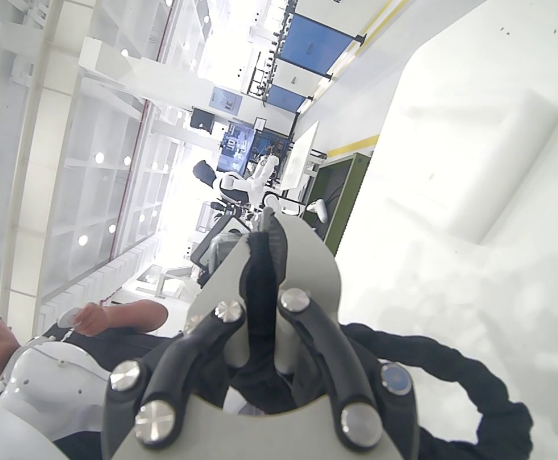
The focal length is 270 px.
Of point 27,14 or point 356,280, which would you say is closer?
point 356,280

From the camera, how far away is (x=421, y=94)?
531 millimetres

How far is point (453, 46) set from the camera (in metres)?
0.475

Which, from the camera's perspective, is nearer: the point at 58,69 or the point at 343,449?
the point at 343,449

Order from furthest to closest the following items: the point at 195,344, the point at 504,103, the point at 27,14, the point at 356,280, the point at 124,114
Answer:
the point at 124,114
the point at 27,14
the point at 356,280
the point at 504,103
the point at 195,344

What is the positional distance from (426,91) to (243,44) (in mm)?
7965

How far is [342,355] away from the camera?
0.260ft

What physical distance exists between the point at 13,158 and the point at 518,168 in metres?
5.850

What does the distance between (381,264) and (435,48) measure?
42.4cm

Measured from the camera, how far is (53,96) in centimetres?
415.0

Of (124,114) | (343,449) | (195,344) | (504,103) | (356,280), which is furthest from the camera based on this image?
(124,114)

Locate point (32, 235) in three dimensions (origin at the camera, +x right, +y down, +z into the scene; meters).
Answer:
(-4.042, 0.085, 4.062)

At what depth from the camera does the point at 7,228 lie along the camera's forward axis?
12.992ft

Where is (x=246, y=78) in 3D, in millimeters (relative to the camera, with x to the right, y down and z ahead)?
(-817, -3755, 6768)

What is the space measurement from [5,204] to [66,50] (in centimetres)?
274.9

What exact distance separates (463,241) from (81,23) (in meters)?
6.255

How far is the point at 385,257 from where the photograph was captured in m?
0.490

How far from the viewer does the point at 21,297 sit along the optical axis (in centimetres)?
406.2

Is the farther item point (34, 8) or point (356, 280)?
point (34, 8)

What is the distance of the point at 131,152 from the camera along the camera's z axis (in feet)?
20.904

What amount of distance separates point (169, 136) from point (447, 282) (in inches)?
309.33

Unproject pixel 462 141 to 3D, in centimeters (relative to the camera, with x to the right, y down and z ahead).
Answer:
(24.4, -11.7, 37.4)

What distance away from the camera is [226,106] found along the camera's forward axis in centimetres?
635.7
